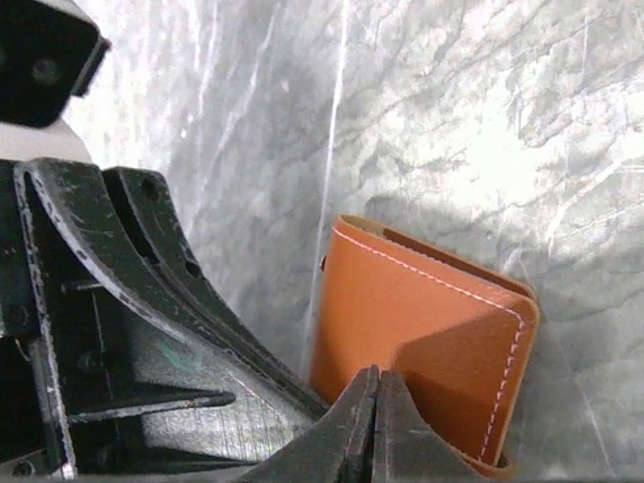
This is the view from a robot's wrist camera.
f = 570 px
Horizontally speaking, is the brown leather card holder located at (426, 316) right of the tool tip? Yes.
Robot, how far forward along the gripper's pointing direction is the brown leather card holder from your fingertips, in centimeters? A rough figure will do. 1 cm.
